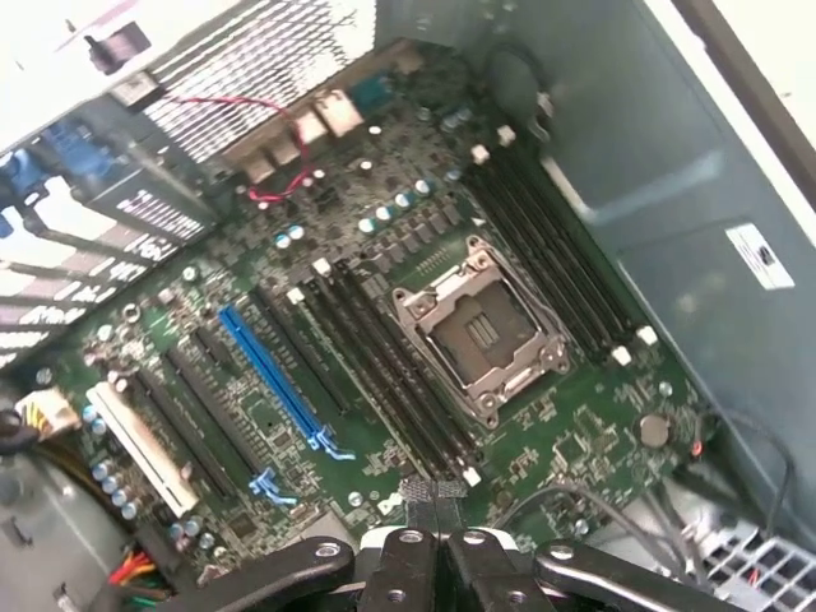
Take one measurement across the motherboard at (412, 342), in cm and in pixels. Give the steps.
True span ≈ 32.2 cm
Opposite edges: (133, 523), (585, 231)
Span in the image = √((585 - 133)² + (523 - 231)²) = 538 px
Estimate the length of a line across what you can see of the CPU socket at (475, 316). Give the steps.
True span ≈ 8.2 cm
Opposite edges: (444, 276), (527, 384)
Span in the image = √((527 - 444)² + (384 - 276)²) = 136 px
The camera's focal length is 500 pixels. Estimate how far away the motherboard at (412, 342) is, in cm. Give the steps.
Distance from the camera = focal length × true span / span in the image = 500 × 32.2 / 538 = 29.9 cm
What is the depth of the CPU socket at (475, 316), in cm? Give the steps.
Distance from the camera = focal length × true span / span in the image = 500 × 8.2 / 136 = 30.1 cm
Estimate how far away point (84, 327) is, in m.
0.289
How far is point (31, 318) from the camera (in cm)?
24.4
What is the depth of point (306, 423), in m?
0.289
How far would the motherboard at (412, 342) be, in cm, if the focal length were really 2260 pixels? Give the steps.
Distance from the camera = focal length × true span / span in the image = 2260 × 32.2 / 538 = 135.3 cm
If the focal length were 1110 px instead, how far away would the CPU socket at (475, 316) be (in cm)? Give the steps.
Distance from the camera = focal length × true span / span in the image = 1110 × 8.2 / 136 = 66.9 cm
